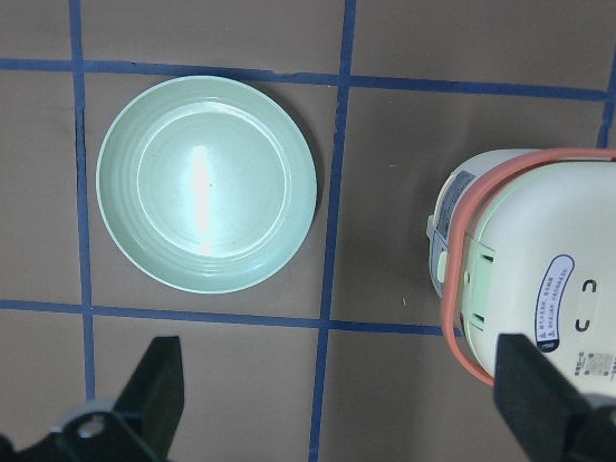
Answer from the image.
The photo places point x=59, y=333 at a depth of 51.9 centimetres.
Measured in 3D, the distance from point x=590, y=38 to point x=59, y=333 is 58.0 centimetres.
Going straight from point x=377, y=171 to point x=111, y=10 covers 28.5 centimetres.
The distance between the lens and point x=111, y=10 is 46.0 centimetres.
